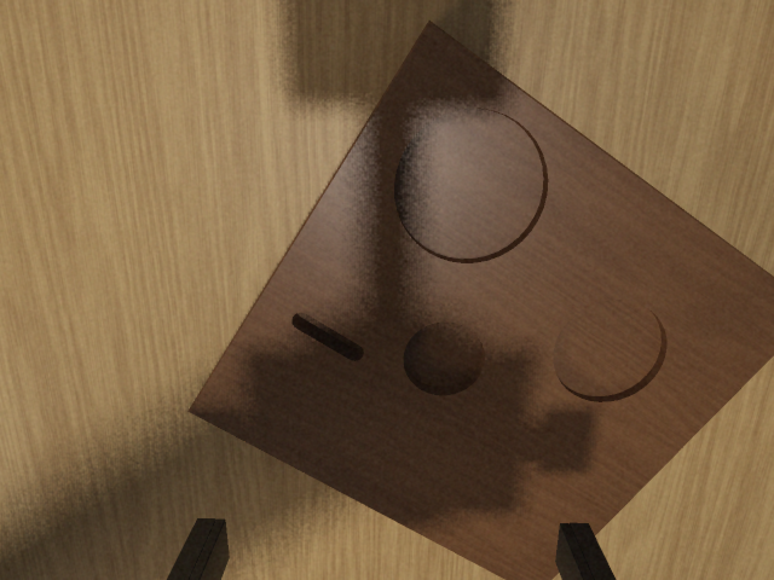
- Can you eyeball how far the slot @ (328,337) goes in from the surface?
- About 8 millimetres
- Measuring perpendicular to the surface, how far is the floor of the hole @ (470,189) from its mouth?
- About 4 millimetres
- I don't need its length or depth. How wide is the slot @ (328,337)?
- About 5 millimetres
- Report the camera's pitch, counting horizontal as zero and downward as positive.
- About 71°
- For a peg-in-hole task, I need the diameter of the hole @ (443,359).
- About 23 millimetres
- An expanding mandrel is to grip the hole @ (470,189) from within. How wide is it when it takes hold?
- About 39 millimetres
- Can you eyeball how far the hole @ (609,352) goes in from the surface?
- About 3 millimetres
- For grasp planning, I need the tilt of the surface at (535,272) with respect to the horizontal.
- About 0°
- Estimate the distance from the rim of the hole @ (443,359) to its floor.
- About 5 millimetres
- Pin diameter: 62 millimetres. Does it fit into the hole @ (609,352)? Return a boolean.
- False
